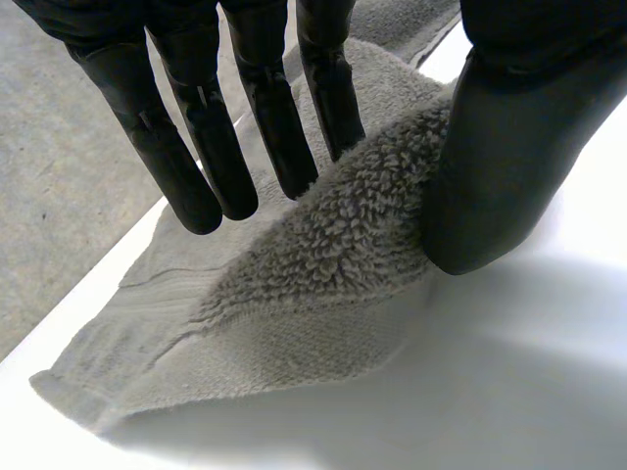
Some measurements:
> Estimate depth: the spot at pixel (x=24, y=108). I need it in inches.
21.0 in
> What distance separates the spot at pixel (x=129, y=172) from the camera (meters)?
0.616 m
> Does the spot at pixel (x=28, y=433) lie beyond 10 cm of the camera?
yes
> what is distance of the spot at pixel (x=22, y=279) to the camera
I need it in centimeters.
54.3 cm
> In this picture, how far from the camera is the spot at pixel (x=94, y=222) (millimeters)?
591 mm
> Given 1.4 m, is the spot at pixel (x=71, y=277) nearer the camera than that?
yes
